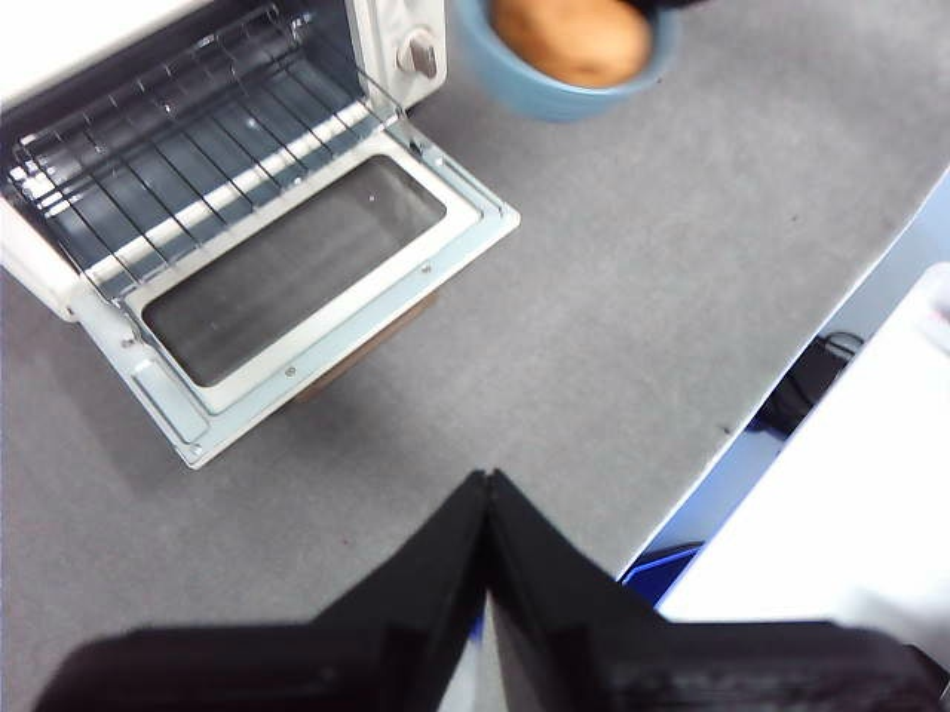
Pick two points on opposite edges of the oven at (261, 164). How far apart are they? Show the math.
Real size ≈ 35.8 cm
Endpoints: (59, 315), (444, 29)
Apparent size = √((444 - 59)² + (315 - 29)²) = 480 px
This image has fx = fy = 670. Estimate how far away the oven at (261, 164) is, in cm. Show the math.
Depth = focal length · real size / apparent size = 670 · 35.8 / 480 = 50.0 cm
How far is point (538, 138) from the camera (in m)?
0.603
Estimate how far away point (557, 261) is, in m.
0.549
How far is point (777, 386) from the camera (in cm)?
50.9
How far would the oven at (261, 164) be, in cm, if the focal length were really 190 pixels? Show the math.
Depth = focal length · real size / apparent size = 190 · 35.8 / 480 = 14.2 cm
